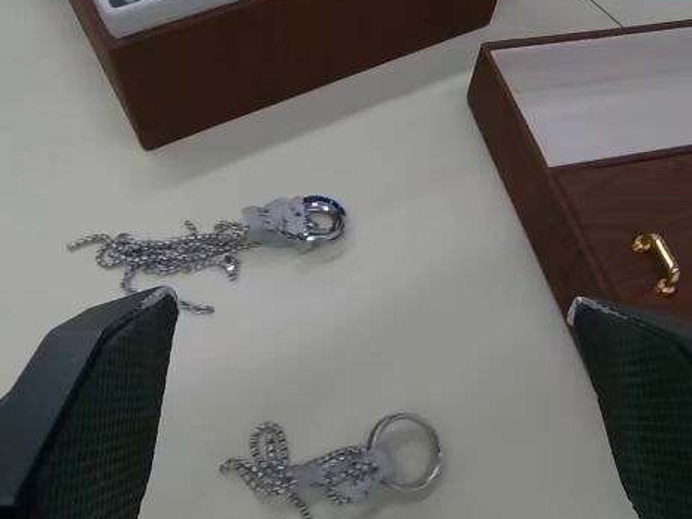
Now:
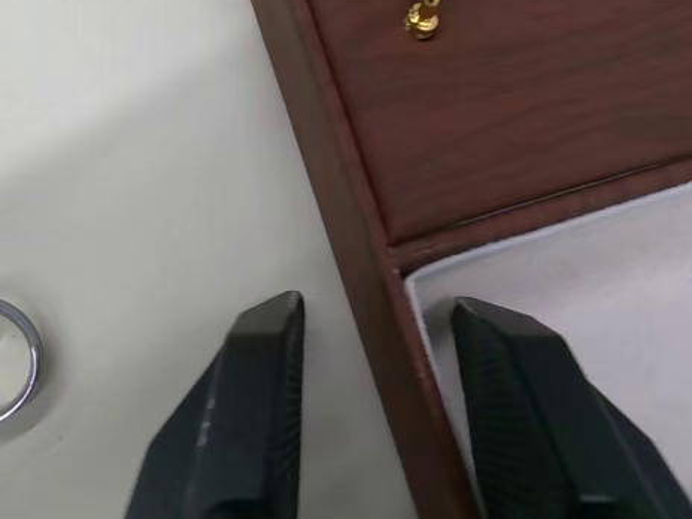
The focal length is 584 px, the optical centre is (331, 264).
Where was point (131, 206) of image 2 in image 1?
[481, 375]
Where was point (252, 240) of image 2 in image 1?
[552, 402]
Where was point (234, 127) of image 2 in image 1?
[537, 335]
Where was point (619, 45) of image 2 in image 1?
out of view
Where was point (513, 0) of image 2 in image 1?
out of view
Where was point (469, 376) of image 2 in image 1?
on the gripper
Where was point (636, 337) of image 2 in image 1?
out of view
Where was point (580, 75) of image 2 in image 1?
out of view
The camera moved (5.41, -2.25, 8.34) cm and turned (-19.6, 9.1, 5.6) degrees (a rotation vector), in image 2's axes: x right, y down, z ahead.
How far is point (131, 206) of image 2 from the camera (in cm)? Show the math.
In image 1: (481, 375)
Lens distortion: small
With the camera's turn undone = (481, 375) rotated by (19.6, -9.1, -5.6) degrees = (384, 163)
Disparity in x = 384 - 131 = 253 px
Pixels from centre = 384 - 331 = 53 px
Depth = (focal length * move right - pixels from centre * move ahead) / disparity = (584 * 5.41 - 53 * 8.34) / 253 = (3159.44 - 442.02) / 253 = 2717.42 / 253 = 10.7 cm
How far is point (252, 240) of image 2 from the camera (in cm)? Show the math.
In image 1: (552, 402)
Lens distortion: small
With the camera's turn undone = (552, 402) rotated by (19.6, -9.1, -5.6) degrees = (450, 181)
Disparity in x = 450 - 252 = 198 px
Pixels from centre = 450 - 331 = 119 px
Depth = (focal length * move right - pixels from centre * move ahead) / disparity = (584 * 5.41 - 119 * 8.34) / 198 = (3159.44 - 992.46) / 198 = 2166.98 / 198 = 10.9 cm
